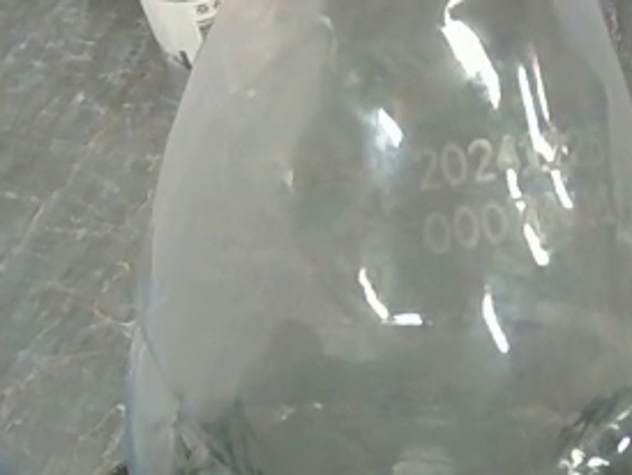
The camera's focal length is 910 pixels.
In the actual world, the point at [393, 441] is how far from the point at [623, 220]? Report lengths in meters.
0.030 m
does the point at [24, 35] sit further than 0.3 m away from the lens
Yes
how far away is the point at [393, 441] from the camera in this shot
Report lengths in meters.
0.074 m
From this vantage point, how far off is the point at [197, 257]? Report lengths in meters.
0.083 m
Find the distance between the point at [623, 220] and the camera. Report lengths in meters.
0.082 m
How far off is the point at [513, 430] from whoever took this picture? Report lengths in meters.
0.074 m
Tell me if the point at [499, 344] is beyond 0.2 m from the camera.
No
